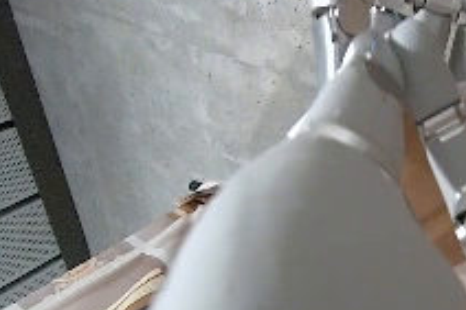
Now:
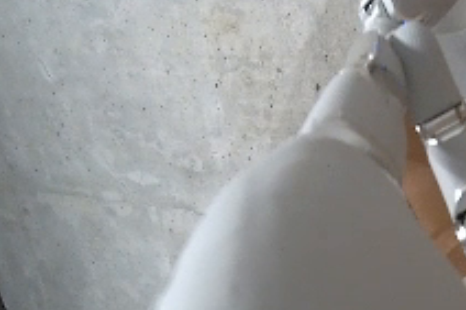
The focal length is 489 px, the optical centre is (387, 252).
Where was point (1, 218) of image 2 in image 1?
[45, 32]
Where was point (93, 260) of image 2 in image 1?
[132, 92]
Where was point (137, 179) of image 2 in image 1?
[180, 13]
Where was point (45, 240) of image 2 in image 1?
[87, 63]
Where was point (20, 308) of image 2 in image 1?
[63, 129]
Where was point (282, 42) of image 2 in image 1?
out of view
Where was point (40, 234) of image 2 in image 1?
[83, 55]
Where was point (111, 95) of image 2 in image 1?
out of view
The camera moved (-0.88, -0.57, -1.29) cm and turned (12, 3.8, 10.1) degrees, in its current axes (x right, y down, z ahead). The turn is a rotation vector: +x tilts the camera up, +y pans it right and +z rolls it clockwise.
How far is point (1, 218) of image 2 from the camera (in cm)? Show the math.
Same point in image 1: (45, 32)
Lens distortion: small, but non-square pixels can throw off triangulation
Depth ~ 114.0 cm
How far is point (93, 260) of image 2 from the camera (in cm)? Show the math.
Same point in image 1: (132, 92)
Lens distortion: small, but non-square pixels can throw off triangulation
Depth ~ 109.4 cm
